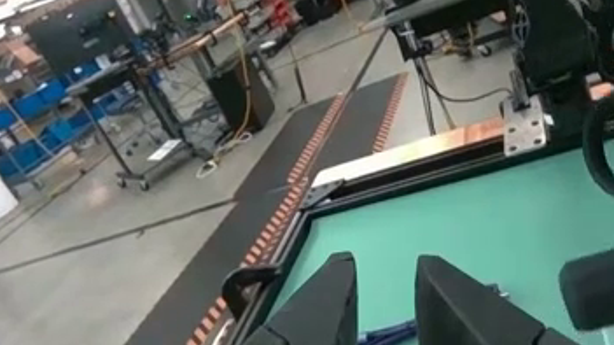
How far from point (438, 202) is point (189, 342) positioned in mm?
2159

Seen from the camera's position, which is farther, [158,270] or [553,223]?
[158,270]

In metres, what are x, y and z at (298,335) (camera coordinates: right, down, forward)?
(-0.001, 0.021, 0.071)

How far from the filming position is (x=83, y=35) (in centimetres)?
488.8

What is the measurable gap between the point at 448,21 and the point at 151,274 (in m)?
2.82

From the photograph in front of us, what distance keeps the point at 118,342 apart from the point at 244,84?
2813 millimetres

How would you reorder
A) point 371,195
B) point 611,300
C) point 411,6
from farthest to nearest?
point 411,6
point 371,195
point 611,300

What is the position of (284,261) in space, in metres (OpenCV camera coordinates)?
(-0.029, 0.119, 0.754)

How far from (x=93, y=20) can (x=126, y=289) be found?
2.56 meters

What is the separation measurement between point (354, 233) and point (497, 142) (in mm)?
233

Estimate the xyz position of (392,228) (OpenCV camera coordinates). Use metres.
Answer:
(0.110, 0.072, 0.719)

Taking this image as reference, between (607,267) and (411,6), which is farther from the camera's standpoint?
(411,6)

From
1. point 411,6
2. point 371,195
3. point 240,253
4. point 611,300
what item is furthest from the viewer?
point 240,253

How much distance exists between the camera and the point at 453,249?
0.62 metres

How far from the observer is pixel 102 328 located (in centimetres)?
319.7

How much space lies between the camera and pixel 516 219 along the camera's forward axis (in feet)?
2.00

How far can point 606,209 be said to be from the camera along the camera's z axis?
1.815 feet

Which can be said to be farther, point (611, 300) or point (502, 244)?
point (502, 244)

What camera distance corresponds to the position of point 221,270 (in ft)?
10.19

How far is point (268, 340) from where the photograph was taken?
7.0cm

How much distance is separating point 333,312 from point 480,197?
0.64m

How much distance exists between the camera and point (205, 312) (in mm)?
2793

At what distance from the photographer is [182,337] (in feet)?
8.86
